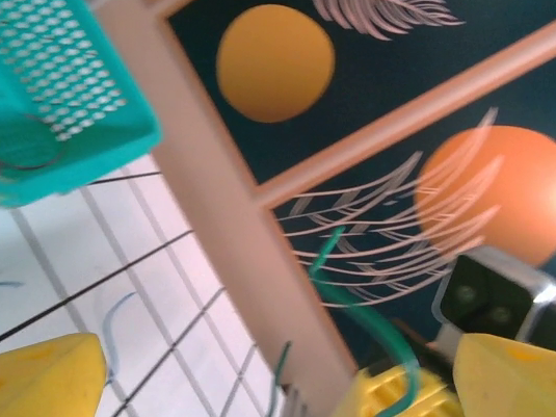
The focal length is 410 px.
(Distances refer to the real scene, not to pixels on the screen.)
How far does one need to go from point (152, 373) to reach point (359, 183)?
400 millimetres

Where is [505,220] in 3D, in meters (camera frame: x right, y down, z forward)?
(0.338, 0.019, 0.611)

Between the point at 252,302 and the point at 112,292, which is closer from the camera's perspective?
the point at 112,292

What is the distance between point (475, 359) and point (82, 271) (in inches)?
14.30

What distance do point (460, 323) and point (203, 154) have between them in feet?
1.724

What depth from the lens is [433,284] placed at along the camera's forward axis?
64.2 centimetres

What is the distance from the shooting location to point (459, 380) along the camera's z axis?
92 mm

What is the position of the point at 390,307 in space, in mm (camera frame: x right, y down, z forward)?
(178, 157, 657)

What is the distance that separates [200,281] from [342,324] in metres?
0.251

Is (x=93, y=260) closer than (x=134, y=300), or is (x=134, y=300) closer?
(x=93, y=260)

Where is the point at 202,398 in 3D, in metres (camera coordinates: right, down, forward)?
(-0.083, 0.207, 0.447)

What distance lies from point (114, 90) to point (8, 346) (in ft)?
0.812

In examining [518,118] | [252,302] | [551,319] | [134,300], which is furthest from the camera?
[252,302]

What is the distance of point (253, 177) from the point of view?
2.171ft

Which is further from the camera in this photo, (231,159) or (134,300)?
(231,159)

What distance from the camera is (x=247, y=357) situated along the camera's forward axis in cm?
59.3

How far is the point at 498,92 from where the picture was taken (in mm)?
586

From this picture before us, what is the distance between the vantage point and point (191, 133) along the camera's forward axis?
665 mm

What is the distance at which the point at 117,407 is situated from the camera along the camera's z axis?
337 mm

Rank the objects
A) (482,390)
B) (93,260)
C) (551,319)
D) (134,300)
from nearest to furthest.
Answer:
(482,390) < (551,319) < (93,260) < (134,300)

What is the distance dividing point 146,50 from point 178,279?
1.251 ft

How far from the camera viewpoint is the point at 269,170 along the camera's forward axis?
657 mm

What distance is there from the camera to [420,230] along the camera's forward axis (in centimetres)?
63.3
